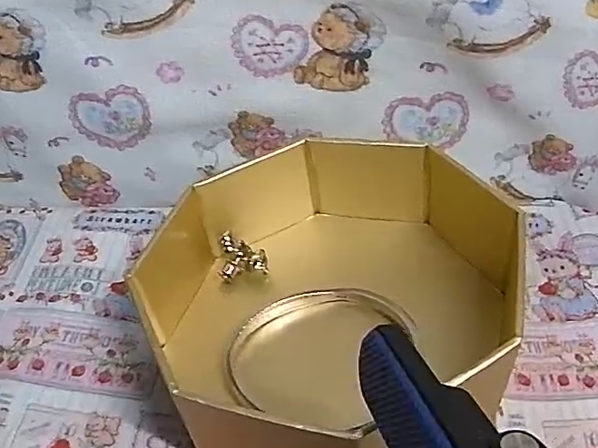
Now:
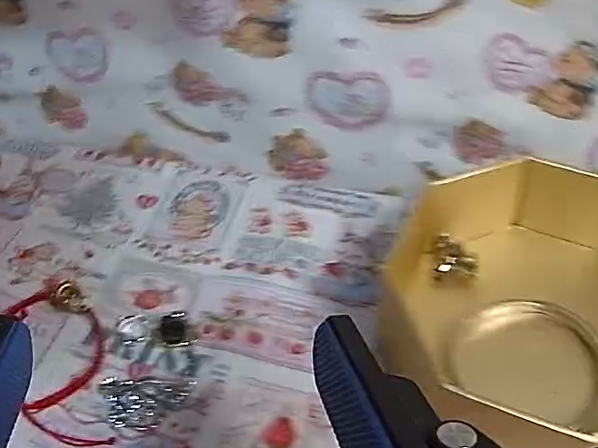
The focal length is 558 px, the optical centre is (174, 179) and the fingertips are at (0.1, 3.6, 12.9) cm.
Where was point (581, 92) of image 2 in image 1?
[351, 60]
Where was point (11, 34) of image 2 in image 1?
out of view
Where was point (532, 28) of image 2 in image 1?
[274, 4]
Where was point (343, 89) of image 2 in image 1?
[103, 108]
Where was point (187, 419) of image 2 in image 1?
out of view
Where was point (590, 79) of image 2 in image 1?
[356, 43]
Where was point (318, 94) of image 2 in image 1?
[83, 118]
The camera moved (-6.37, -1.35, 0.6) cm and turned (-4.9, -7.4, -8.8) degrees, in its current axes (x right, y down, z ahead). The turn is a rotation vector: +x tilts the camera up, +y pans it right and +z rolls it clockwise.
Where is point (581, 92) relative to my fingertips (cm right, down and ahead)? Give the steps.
In image 1: (351, 60)
Lens distortion: too large to triangulate
Depth ≈ 17.6 cm
Right of the camera ≈ 16.1 cm
Down from the camera ≈ -3.4 cm
From the fingertips = (right, down, depth) - fingertips = (16.1, -3.4, 17.6) - (0.1, 3.6, 12.9) = (16.0, -7.0, 4.7) cm
Between the fingers? no
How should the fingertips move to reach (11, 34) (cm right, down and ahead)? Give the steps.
In image 1: out of view, so can't triangulate
Depth ≈ 27.5 cm
Right of the camera ≈ -8.5 cm
Down from the camera ≈ -7.6 cm
From the fingertips = (right, down, depth) - fingertips = (-8.5, -7.6, 27.5) - (0.1, 3.6, 12.9) = (-8.6, -11.2, 14.6) cm
Between the fingers? no
